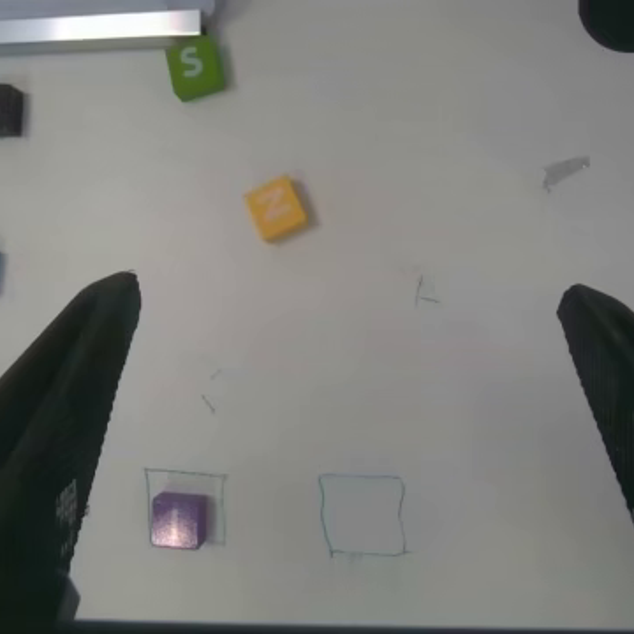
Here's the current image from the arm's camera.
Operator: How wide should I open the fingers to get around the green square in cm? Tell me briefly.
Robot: Around 3.1 centimeters, I'd say.
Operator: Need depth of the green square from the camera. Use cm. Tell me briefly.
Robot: Approximately 34.1 centimeters.
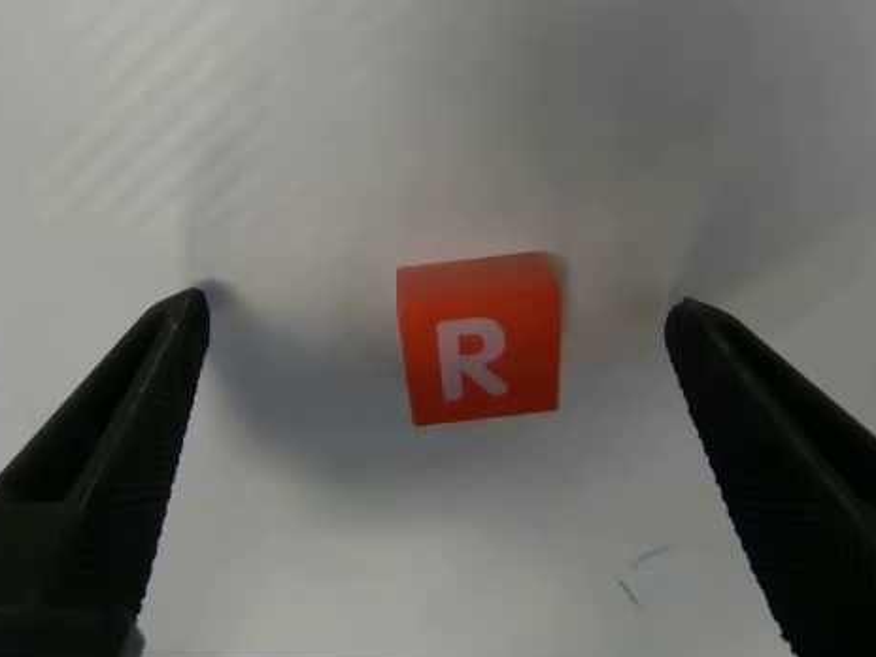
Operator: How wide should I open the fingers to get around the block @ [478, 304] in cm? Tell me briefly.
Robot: Around 2.9 centimeters, I'd say.
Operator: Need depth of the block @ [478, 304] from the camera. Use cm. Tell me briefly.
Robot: Approximately 10.9 centimeters.
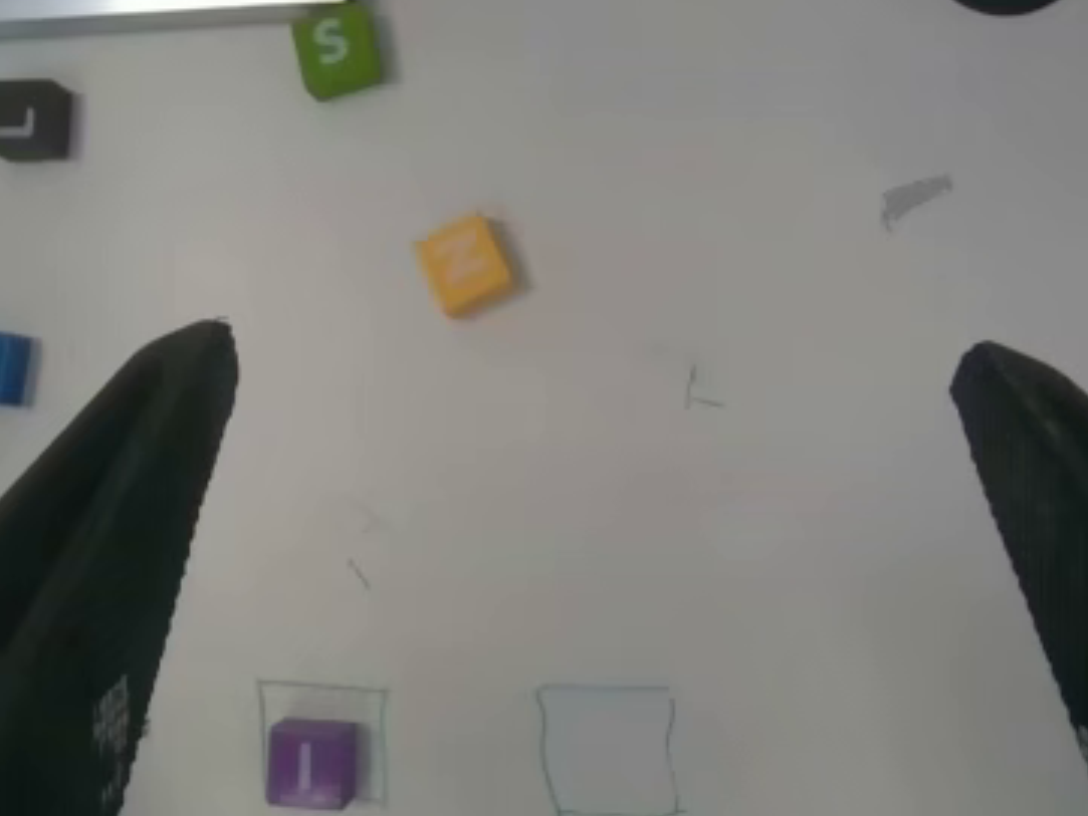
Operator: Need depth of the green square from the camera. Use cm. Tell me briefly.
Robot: Approximately 37.9 centimeters.
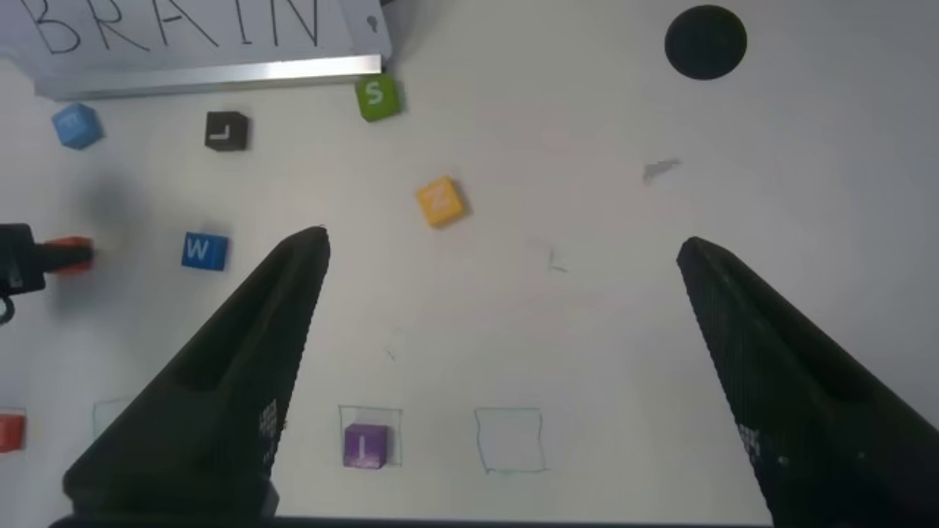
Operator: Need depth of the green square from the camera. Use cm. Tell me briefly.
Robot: Approximately 37.8 centimeters.
